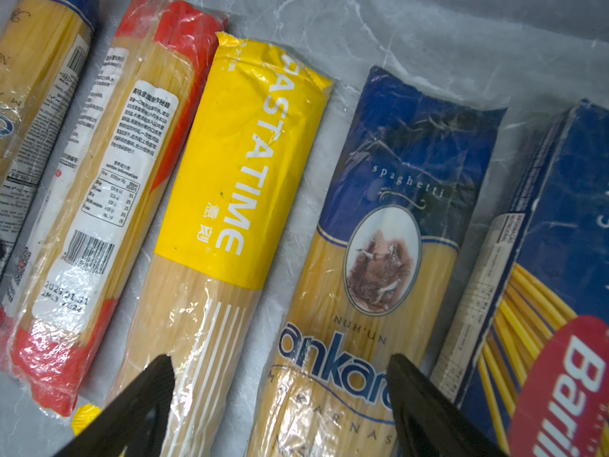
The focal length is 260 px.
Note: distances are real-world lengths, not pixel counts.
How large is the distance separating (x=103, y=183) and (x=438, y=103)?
215mm

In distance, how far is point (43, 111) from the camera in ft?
0.613

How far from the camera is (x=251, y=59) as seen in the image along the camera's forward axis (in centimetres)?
16.4

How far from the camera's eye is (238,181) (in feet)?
0.499

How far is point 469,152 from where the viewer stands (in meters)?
0.149

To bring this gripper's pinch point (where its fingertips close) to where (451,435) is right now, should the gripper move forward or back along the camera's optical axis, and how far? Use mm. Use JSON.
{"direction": "back", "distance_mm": 29}

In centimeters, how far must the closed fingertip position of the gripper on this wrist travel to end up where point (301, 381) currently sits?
4.9

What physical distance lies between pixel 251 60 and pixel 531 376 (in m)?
0.213

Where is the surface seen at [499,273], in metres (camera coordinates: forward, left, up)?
(0.135, -0.095, -0.021)

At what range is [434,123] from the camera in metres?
0.150

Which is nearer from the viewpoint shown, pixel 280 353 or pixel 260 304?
pixel 280 353

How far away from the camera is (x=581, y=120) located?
13.5 cm

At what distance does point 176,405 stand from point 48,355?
0.099 metres

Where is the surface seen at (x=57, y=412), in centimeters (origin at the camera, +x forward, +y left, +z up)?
(16.0, 16.5, -11.5)

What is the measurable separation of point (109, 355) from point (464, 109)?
0.280 m

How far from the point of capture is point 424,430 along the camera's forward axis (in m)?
0.078

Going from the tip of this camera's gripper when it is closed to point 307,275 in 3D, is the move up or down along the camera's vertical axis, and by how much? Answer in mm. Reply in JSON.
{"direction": "up", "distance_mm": 23}

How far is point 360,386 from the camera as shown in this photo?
134 millimetres

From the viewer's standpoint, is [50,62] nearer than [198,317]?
No

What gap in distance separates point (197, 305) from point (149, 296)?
1.38 inches

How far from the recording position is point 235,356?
0.500ft

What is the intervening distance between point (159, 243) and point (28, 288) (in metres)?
0.094

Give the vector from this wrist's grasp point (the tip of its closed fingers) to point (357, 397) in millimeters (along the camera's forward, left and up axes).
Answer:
(39, -35, -31)

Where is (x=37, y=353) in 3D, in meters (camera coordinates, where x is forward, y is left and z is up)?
(0.153, 0.172, -0.076)

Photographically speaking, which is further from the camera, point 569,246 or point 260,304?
point 260,304
